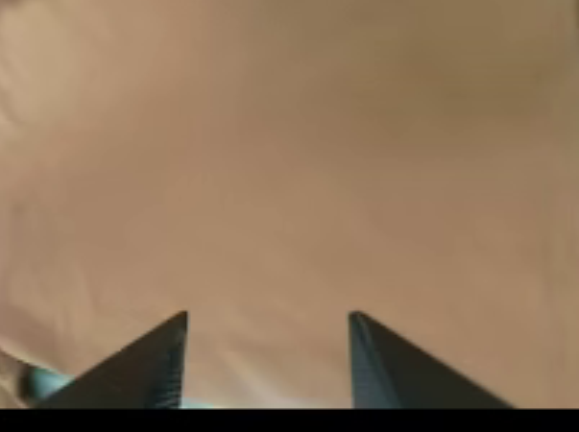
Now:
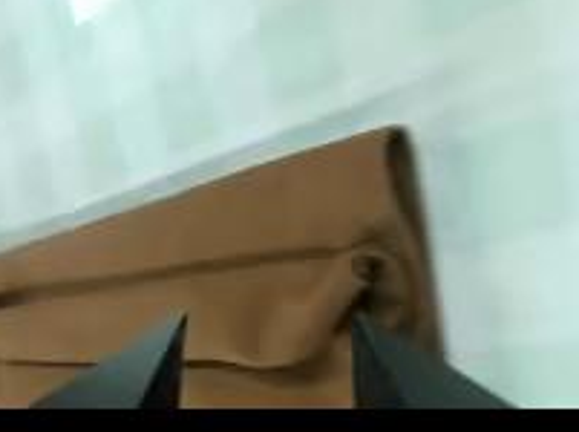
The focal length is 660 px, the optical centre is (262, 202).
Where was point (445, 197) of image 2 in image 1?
out of view
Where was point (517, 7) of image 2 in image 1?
out of view
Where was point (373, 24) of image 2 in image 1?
out of view
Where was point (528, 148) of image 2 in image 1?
out of view
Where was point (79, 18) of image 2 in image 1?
out of view
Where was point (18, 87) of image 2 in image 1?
out of view
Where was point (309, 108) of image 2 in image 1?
out of view
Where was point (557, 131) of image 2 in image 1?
out of view
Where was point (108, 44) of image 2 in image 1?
out of view
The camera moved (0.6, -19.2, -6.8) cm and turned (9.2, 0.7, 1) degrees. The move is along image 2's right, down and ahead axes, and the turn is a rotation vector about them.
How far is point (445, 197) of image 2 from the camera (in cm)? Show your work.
In image 1: out of view, so can't triangulate
Depth ≈ 26.8 cm
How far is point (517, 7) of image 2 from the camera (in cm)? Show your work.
In image 1: out of view, so can't triangulate
Depth ≈ 23.6 cm
